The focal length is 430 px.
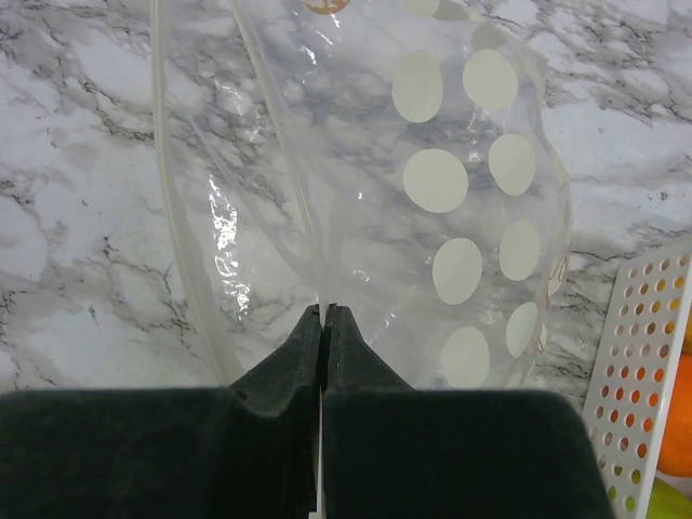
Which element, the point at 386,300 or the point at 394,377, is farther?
the point at 386,300

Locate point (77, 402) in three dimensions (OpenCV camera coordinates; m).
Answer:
(-0.021, 0.011, 0.033)

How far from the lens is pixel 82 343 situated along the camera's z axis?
11.77 inches

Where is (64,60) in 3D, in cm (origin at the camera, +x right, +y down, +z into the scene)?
(-22.9, -16.3, 33.7)

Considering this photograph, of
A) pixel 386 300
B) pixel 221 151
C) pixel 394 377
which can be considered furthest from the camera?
pixel 221 151

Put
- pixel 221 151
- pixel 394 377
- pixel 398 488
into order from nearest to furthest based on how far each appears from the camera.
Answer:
pixel 398 488 < pixel 394 377 < pixel 221 151

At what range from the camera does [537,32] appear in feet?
1.206

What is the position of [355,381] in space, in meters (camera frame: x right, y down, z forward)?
(0.001, 0.023, 0.082)

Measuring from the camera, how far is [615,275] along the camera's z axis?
33.2cm

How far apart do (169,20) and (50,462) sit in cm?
40.7

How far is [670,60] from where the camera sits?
371 millimetres

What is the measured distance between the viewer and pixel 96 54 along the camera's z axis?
33.9 cm

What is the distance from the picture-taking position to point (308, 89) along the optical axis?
0.344 meters

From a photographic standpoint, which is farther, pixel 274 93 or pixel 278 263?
pixel 274 93

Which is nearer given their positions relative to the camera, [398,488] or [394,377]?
[398,488]

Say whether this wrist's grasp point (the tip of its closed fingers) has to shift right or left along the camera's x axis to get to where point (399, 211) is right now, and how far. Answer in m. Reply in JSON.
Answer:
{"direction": "right", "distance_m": 0.044}

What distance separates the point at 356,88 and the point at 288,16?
8.7 centimetres

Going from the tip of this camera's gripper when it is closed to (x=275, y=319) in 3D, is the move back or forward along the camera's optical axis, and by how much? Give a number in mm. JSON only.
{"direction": "forward", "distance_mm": 161}

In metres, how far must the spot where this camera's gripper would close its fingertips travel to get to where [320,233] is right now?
0.179

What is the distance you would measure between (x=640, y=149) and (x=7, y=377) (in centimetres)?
51.9

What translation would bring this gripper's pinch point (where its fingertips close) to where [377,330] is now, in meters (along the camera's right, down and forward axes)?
(0.026, 0.029, 0.158)

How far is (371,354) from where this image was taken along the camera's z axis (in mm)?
98

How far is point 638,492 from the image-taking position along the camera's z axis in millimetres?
230

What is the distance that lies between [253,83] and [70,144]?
14.9 centimetres

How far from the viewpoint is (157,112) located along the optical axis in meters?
0.329

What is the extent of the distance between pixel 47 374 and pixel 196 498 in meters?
0.336

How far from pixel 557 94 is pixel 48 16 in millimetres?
428
